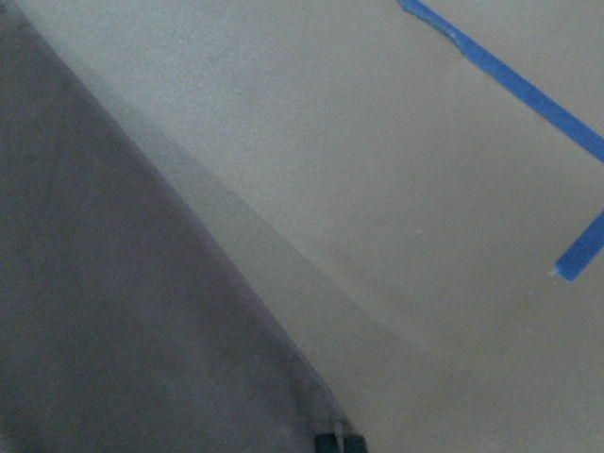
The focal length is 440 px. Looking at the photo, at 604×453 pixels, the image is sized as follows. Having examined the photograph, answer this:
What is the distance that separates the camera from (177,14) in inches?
9.64

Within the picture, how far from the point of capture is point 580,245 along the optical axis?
195mm

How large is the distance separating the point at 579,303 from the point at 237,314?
151mm

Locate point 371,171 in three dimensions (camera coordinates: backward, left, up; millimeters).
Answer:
(-212, -33, 26)

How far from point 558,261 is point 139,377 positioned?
0.195 meters

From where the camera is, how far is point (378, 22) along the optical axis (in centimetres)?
23.2

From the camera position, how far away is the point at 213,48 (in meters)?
0.237

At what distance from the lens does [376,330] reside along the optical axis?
0.194m

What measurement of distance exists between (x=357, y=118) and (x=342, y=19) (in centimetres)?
5.9

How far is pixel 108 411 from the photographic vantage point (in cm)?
19.4

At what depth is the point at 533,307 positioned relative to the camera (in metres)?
0.190

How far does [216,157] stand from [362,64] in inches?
3.53

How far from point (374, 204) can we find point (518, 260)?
6.9 cm

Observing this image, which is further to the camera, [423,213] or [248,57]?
[248,57]

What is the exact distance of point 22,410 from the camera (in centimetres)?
19.7

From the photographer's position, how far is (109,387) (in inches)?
7.75

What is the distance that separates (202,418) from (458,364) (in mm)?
113

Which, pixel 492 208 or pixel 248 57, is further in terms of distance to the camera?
pixel 248 57

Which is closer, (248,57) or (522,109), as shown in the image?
(522,109)

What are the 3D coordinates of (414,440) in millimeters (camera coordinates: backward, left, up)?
(-182, -46, -90)

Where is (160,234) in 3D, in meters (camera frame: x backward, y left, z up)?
(-0.213, 0.069, -0.005)
